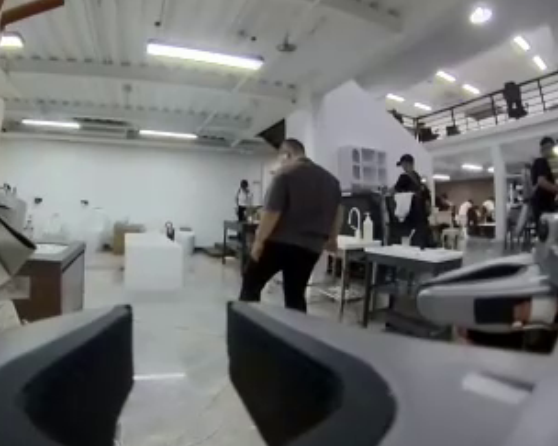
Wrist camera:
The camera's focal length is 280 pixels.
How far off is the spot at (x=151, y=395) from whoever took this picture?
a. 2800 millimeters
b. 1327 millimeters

b.

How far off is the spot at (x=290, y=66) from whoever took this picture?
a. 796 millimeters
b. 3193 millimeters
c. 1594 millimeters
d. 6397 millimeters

b.

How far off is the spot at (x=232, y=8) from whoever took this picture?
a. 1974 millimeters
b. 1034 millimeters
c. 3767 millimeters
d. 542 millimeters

a.

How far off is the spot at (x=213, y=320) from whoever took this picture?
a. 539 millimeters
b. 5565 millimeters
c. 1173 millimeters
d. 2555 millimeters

d.

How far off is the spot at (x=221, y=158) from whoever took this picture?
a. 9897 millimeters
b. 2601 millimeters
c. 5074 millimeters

c.

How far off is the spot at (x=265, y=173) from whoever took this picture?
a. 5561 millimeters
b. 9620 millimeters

a.

